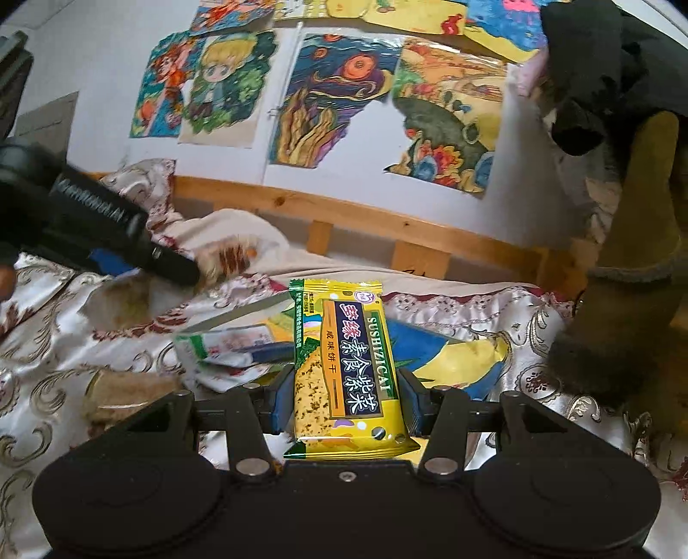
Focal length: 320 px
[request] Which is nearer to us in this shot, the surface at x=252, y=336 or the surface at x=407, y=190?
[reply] the surface at x=252, y=336
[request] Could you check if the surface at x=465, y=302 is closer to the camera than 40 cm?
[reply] no
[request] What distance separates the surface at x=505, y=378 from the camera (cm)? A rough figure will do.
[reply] 36 cm
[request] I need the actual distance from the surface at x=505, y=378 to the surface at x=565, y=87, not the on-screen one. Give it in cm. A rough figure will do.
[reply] 39 cm
